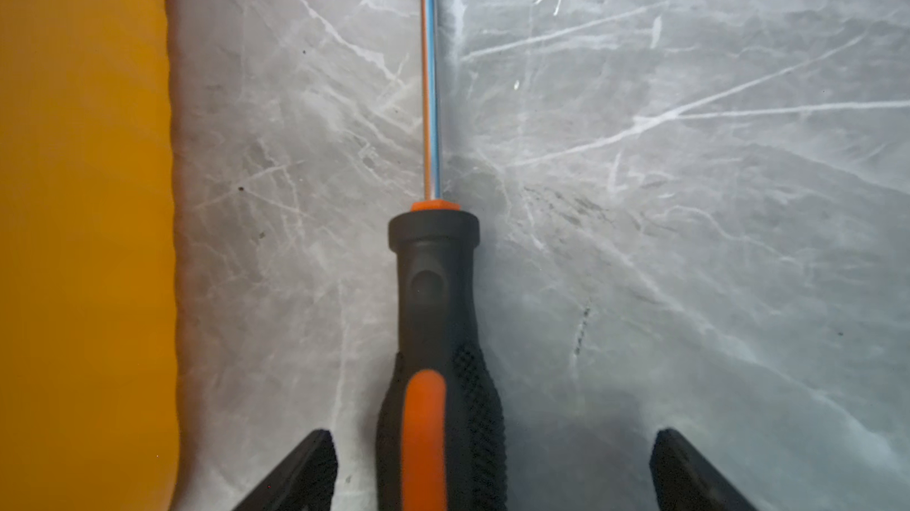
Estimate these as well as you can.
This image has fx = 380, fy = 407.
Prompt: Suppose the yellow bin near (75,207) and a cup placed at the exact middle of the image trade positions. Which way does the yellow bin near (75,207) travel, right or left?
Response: Right.

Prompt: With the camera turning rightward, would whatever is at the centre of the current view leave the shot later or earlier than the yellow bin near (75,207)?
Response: Later.

